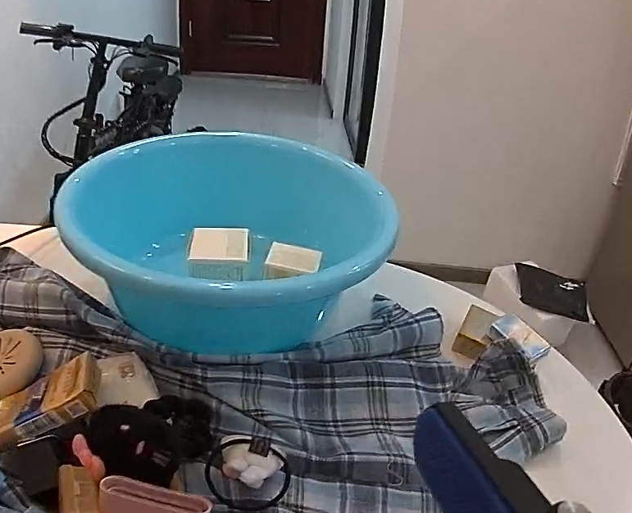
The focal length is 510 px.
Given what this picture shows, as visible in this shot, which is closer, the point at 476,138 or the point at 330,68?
the point at 476,138

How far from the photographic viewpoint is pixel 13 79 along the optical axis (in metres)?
1.387

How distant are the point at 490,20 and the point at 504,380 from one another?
4.244 feet

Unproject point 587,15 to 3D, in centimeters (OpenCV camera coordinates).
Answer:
(93.2, -75.7, 133.9)

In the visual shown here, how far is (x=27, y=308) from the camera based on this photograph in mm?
390

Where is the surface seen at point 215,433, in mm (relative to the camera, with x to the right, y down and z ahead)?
(-71, 131, 353)

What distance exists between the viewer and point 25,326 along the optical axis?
0.390 meters

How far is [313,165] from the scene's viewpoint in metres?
0.538

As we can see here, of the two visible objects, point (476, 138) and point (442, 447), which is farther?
point (476, 138)

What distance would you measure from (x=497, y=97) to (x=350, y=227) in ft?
4.099

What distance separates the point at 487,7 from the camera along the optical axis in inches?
52.85

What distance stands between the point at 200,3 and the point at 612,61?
3.227 m

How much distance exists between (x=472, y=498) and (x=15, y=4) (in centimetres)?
178.8

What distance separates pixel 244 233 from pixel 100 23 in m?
2.128

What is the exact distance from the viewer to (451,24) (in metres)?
1.373

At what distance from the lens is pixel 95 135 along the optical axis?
1.388 m

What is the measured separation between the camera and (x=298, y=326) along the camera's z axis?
1.315 ft

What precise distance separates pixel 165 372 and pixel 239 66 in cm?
396.0

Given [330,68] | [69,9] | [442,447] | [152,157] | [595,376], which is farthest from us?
[330,68]

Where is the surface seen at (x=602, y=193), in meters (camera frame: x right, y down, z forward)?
(1.107, -0.229, 1.684)

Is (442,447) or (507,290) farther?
(507,290)

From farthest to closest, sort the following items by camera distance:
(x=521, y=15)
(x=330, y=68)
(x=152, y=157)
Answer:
(x=330, y=68), (x=521, y=15), (x=152, y=157)

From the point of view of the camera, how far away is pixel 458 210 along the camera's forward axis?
172.1 centimetres
